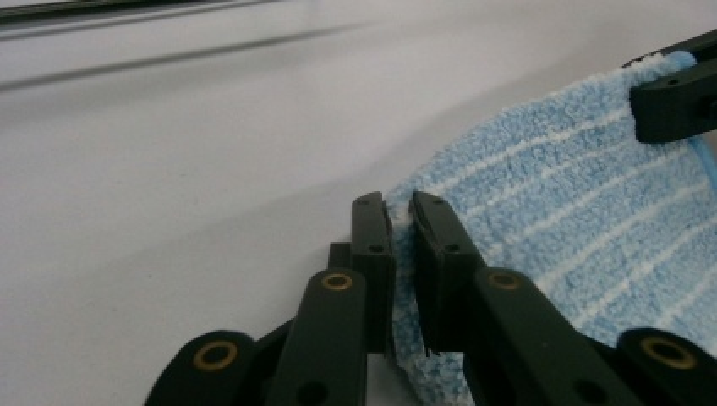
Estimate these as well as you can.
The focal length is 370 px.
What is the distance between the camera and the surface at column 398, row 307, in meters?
approximately 0.091 meters
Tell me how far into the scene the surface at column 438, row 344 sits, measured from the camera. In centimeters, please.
approximately 7.8 centimeters
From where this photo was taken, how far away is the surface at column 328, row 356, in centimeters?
approximately 5.2 centimeters
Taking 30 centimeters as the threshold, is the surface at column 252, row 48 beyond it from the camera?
nope
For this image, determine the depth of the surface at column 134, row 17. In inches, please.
approximately 5.2 inches
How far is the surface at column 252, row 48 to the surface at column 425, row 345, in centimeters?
approximately 12.3 centimeters
